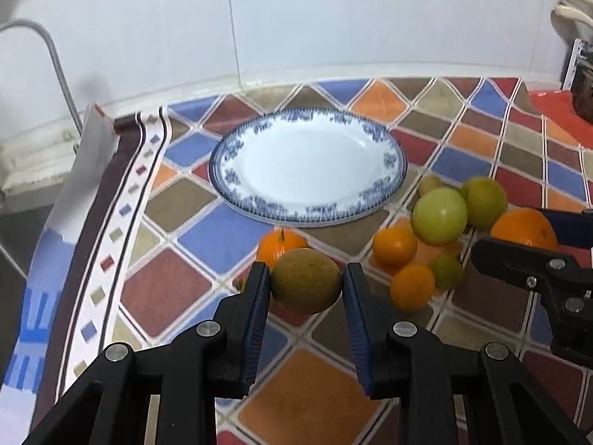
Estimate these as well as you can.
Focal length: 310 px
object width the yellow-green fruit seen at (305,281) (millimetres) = 27
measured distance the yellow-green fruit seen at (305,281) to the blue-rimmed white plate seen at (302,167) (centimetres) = 24
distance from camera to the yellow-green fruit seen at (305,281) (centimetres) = 11
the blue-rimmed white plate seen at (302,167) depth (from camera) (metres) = 0.34
